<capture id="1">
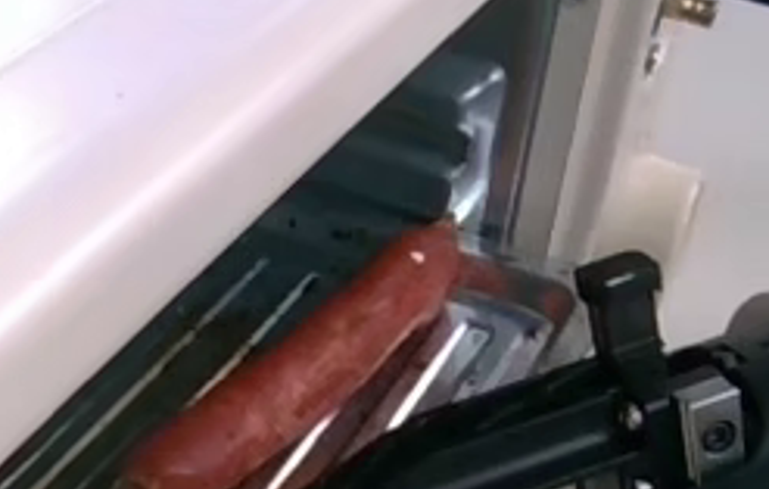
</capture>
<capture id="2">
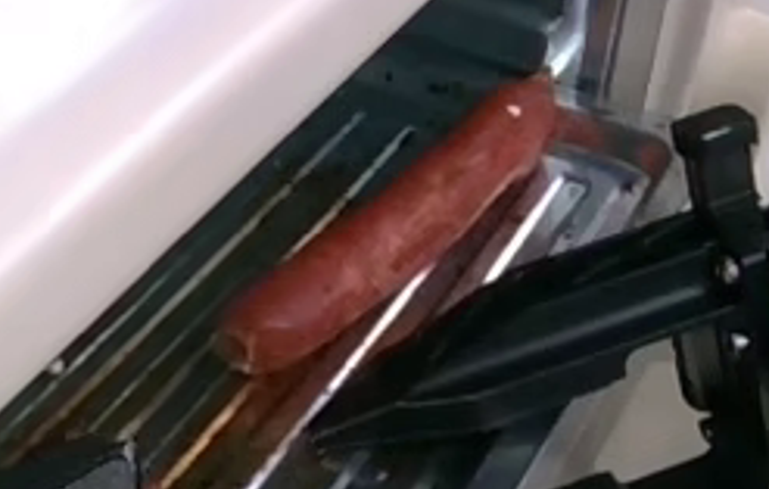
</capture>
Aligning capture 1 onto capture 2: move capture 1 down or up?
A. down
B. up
B. up
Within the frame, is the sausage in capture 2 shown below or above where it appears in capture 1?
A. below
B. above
B. above
